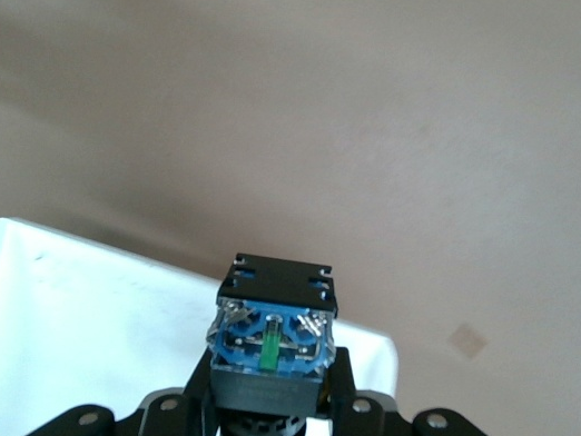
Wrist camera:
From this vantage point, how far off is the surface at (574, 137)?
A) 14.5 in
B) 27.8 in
A)

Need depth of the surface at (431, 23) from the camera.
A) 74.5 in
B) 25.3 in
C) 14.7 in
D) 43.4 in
C)

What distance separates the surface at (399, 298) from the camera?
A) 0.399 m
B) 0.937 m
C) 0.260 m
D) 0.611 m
A)

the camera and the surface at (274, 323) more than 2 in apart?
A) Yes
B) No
A)

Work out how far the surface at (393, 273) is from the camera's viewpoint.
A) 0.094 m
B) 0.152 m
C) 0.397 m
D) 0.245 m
C)

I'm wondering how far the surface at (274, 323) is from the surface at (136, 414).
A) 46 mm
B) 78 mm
A)

